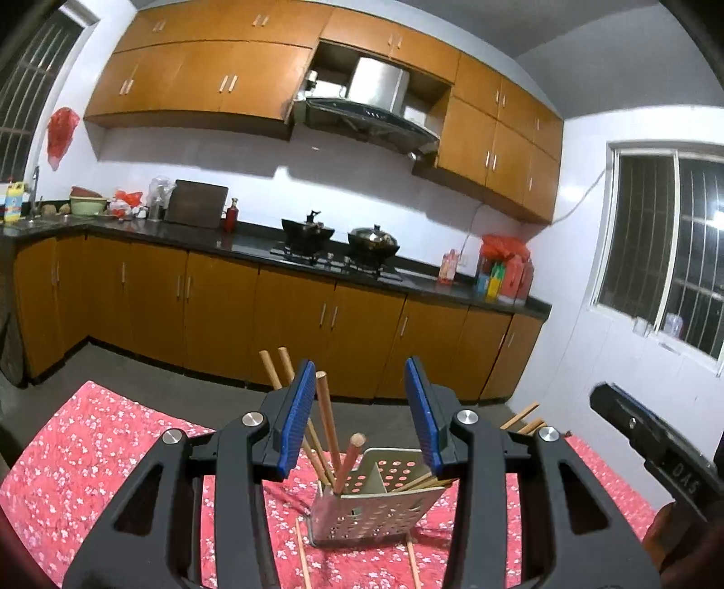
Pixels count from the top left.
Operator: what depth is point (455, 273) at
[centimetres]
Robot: 213.9 cm or so.
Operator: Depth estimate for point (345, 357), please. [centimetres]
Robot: 149.9 cm from the camera.
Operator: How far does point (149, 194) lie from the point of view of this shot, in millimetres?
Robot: 1407 mm.
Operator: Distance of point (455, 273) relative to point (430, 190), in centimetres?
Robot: Around 68.5 cm.
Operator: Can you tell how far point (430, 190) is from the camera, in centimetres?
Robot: Estimated at 193.5 cm.
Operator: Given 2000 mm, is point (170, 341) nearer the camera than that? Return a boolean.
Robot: True
